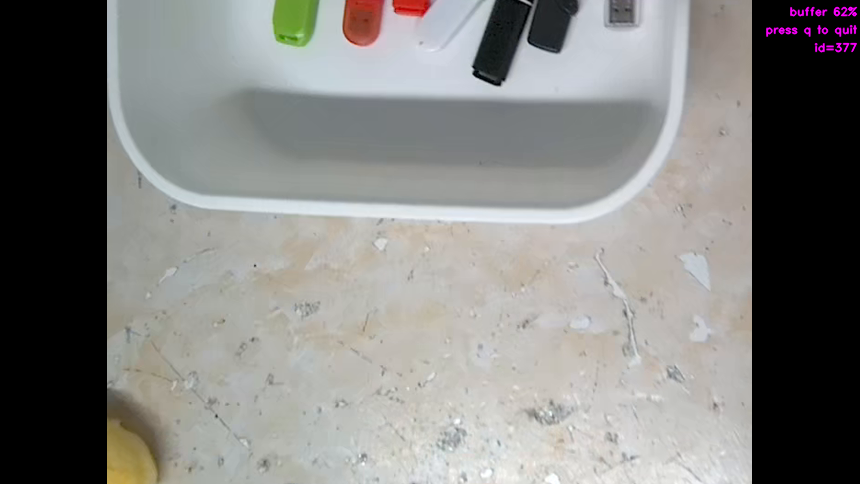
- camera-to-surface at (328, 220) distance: 34.6 cm
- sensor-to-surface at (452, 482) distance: 33.8 cm
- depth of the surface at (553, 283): 30.7 cm
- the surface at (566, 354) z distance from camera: 30.9 cm
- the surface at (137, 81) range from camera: 29.0 cm
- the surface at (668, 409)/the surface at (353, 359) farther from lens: The surface at (353, 359)
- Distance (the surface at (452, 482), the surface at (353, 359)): 7.9 cm
